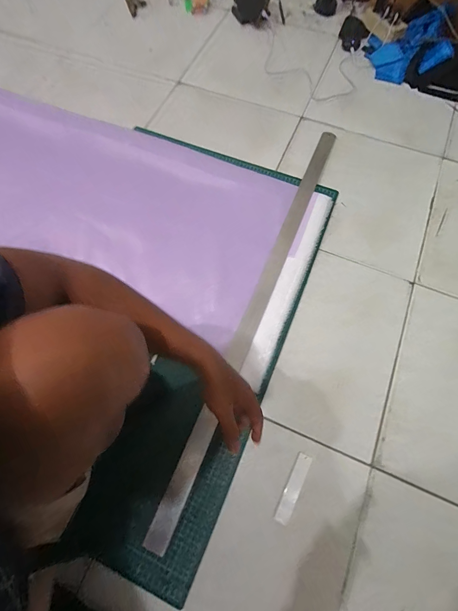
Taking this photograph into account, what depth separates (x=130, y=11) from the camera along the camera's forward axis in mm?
960

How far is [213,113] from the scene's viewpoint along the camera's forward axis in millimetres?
806

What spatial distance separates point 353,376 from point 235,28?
1.133 metres

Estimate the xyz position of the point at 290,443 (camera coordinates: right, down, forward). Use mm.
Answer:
(116, 259, 521)

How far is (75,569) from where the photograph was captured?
456 mm

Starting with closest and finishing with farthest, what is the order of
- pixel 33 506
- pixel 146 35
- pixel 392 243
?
pixel 33 506
pixel 392 243
pixel 146 35

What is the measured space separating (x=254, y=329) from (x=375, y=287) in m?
0.290

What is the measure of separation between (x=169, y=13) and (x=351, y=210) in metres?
0.950

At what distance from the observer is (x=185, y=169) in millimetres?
706

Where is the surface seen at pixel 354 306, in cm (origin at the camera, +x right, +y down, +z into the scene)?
(27.3, 0.2, 60.7)

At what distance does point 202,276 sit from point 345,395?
15.24 inches

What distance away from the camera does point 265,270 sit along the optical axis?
2.055 ft

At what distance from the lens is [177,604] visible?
1.452 ft

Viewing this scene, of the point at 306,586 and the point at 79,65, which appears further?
the point at 79,65

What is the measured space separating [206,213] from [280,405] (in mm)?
475

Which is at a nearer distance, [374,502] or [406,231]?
[374,502]

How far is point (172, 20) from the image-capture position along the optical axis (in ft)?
3.120

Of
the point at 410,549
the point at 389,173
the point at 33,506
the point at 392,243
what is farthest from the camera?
the point at 389,173

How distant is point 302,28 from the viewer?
939mm

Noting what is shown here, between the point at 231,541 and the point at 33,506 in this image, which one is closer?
the point at 33,506

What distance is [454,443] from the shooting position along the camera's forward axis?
0.511 m

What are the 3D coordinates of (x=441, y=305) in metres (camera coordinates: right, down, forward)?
(0.456, 0.000, 0.599)

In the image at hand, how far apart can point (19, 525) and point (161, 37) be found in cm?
130.9
